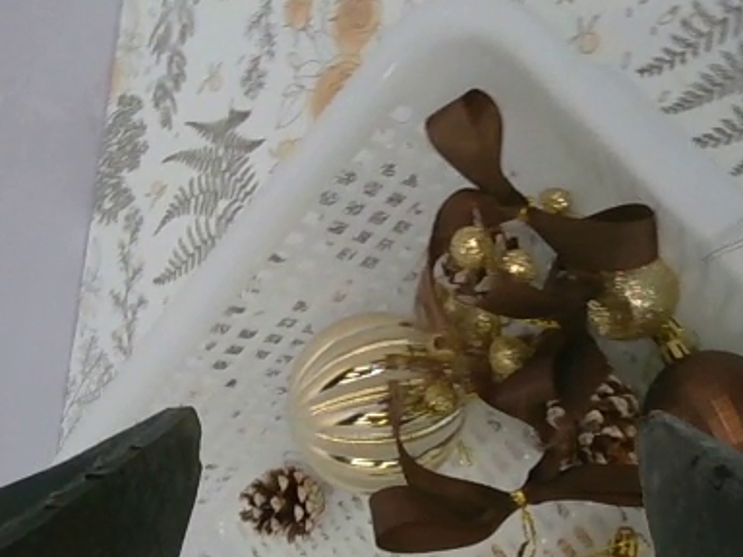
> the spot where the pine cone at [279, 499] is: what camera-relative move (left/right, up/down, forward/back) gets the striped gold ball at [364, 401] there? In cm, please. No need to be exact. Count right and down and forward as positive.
(-5, +5, +8)
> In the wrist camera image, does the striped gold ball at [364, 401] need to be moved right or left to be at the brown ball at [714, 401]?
right
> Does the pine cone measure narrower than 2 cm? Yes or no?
no
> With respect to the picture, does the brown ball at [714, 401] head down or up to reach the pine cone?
down
